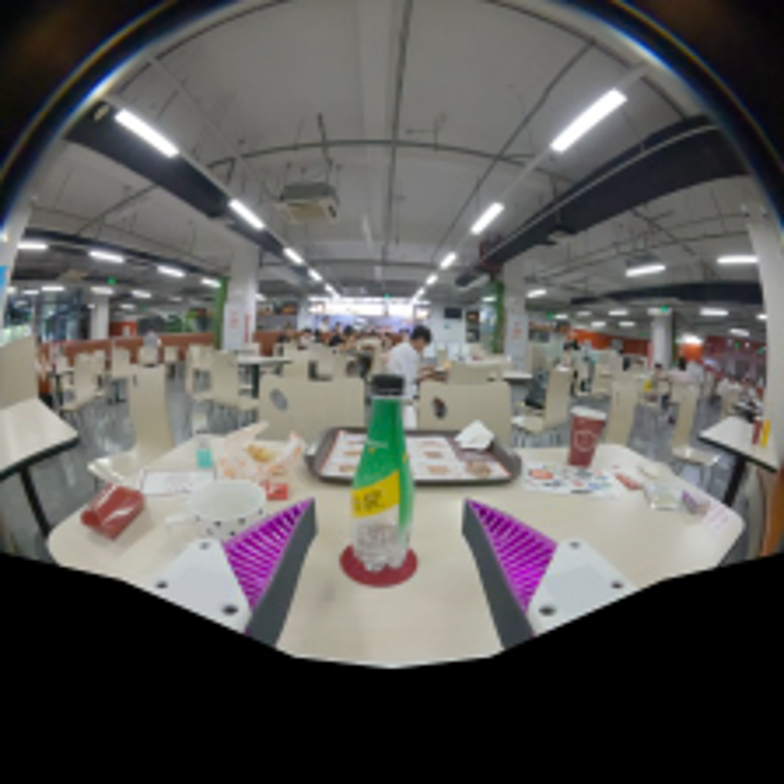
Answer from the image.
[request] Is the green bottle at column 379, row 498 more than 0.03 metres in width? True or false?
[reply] true
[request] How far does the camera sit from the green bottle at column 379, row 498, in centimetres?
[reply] 26.4 centimetres
